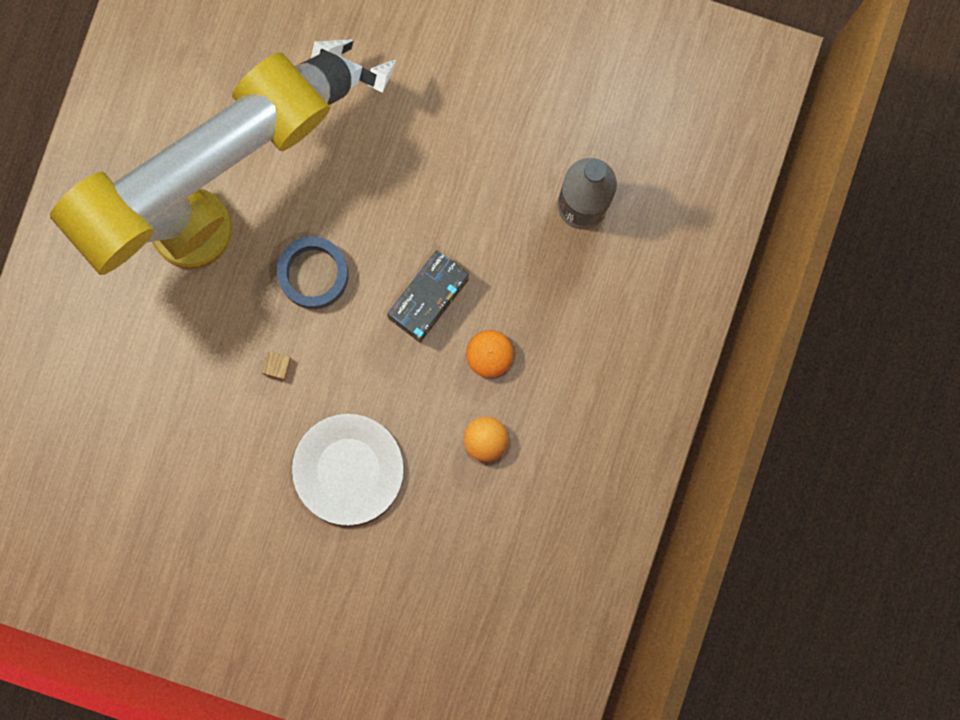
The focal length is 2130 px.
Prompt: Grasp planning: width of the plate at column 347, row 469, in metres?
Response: 0.16

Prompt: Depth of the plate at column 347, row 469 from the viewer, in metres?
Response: 3.17

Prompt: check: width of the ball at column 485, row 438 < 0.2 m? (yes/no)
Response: yes

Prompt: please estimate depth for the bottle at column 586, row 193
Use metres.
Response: 2.99

